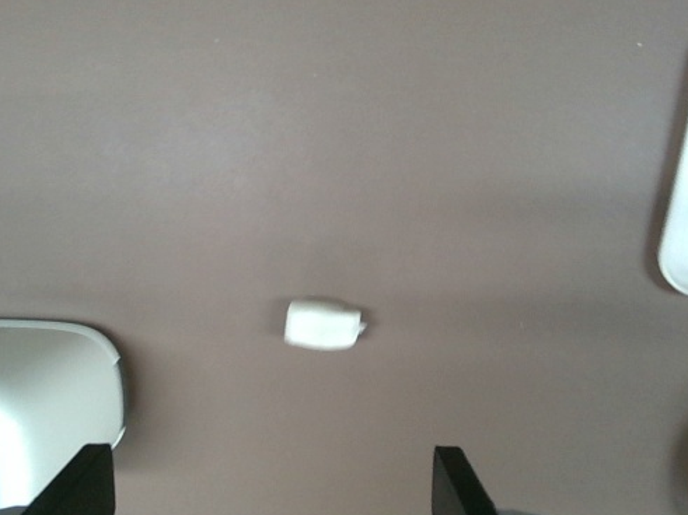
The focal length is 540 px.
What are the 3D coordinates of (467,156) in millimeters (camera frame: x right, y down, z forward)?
(104, -86, 472)

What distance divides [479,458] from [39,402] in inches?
15.16

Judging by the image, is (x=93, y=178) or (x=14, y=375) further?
(x=93, y=178)

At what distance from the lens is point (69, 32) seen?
1.548 ft

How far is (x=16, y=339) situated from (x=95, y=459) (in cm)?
40.9

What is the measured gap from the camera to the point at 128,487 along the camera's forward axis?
1.760ft

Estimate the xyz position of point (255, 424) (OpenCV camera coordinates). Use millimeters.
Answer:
(-86, 163, 519)

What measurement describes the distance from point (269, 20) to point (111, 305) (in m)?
0.299

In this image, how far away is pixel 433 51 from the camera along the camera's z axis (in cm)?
46.1

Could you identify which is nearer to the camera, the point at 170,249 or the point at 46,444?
the point at 46,444

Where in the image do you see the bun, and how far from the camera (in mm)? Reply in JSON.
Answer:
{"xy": [321, 325], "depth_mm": 459}

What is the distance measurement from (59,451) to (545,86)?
1.606ft

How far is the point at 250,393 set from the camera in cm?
51.5

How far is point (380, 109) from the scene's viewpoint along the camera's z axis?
47.0cm

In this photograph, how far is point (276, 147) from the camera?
1.571 feet

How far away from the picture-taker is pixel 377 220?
0.484 m

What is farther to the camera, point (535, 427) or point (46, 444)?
point (535, 427)

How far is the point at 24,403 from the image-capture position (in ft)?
1.239
